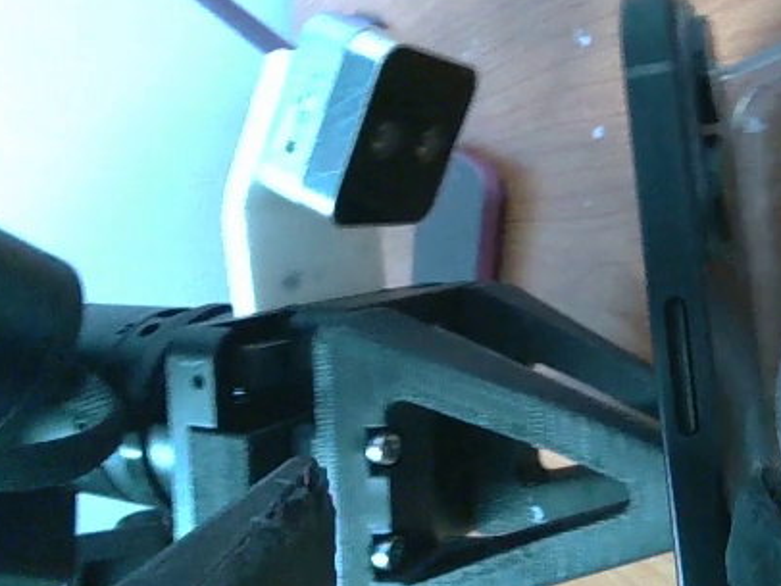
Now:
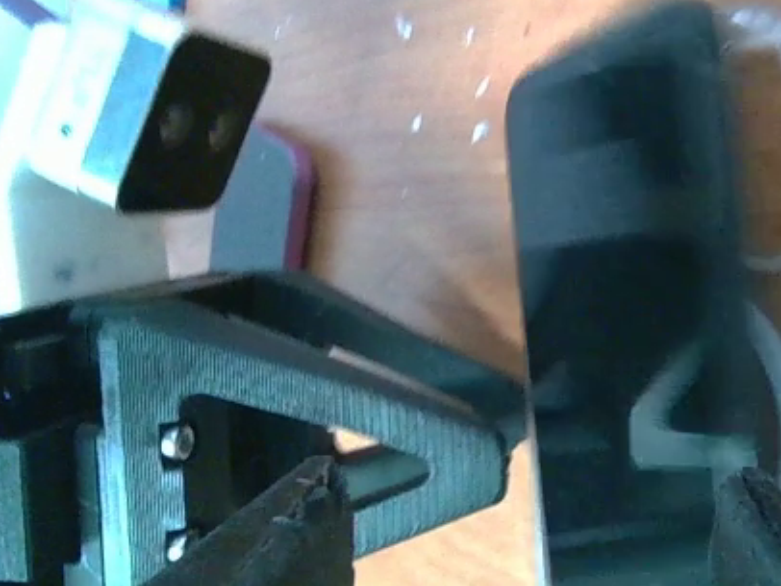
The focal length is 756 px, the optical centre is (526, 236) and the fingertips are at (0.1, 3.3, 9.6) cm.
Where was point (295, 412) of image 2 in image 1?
[495, 425]
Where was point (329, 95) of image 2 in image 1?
[514, 112]
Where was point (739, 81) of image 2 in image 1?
out of view
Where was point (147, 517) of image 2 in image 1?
[354, 519]
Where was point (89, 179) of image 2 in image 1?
[310, 193]
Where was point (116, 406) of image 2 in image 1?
[328, 408]
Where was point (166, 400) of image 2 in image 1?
[373, 405]
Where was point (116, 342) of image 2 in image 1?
[328, 347]
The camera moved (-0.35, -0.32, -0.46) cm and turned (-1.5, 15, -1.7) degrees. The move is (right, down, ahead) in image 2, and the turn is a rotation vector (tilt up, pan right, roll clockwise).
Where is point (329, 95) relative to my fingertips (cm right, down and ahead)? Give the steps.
Match in image 1: (514, 112)
Lens distortion: small, but the point shifts too little to triangulate reliably
Estimated depth ~ 26.5 cm
Right of the camera = (x - centre x) * depth / focal length = (329 - 526) * 26.5 / 756 = -6.9 cm
Down from the camera = (y - centre y) * depth / focal length = (95 - 236) * 26.5 / 756 = -4.9 cm
From the fingertips = (right, down, depth) - fingertips = (-6.9, -4.9, 26.5) - (0.1, 3.3, 9.6) = (-7.0, -8.2, 16.9) cm
Would the fingertips close on that exact spot? no
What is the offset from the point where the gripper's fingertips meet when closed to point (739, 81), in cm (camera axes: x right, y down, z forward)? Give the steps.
Match in image 1: out of view, so can't triangulate
Estimated depth ~ 14.6 cm
Right of the camera = (x - centre x) * depth / focal length = (739 - 526) * 14.6 / 756 = 4.1 cm
Down from the camera = (y - centre y) * depth / focal length = (81 - 236) * 14.6 / 756 = -3.0 cm
From the fingertips = (right, down, depth) - fingertips = (4.1, -3.0, 14.6) - (0.1, 3.3, 9.6) = (4.0, -6.3, 5.0) cm
Would the fingertips close on that exact spot? no
